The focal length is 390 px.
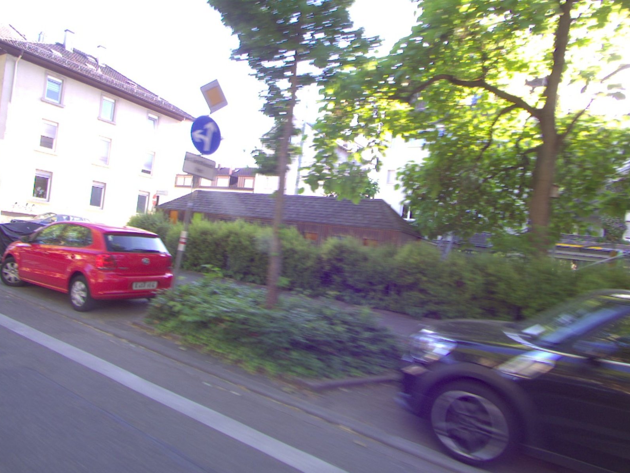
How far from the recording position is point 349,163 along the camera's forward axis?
9813mm

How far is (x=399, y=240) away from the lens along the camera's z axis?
10.5m

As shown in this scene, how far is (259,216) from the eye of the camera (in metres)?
12.9

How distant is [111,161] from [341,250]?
933 inches

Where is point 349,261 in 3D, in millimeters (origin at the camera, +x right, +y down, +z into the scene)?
(822, 581, 9298)

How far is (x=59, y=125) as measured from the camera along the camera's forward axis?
80.2ft

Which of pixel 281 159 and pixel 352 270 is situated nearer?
pixel 281 159

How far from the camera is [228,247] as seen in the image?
11321mm

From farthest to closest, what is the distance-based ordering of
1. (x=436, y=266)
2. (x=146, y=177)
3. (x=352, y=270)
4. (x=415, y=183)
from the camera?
(x=146, y=177)
(x=415, y=183)
(x=352, y=270)
(x=436, y=266)

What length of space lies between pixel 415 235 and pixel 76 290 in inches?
337

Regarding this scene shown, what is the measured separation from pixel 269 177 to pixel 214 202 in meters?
9.50

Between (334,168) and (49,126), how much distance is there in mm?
23299

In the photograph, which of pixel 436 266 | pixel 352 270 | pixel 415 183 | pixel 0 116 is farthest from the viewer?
pixel 0 116

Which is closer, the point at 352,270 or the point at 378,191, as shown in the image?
the point at 352,270

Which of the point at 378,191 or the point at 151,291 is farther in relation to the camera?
the point at 378,191

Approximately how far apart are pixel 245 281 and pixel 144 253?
14.5ft

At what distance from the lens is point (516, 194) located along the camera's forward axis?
42.2ft

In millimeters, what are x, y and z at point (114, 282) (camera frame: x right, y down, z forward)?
(-3278, 718, 6302)

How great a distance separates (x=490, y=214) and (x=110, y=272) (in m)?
12.3

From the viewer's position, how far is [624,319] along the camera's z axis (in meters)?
2.89

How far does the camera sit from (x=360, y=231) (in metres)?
11.1

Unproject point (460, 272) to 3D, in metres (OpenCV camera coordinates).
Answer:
(3.01, 0.72, 8.06)

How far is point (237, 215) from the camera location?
44.1ft
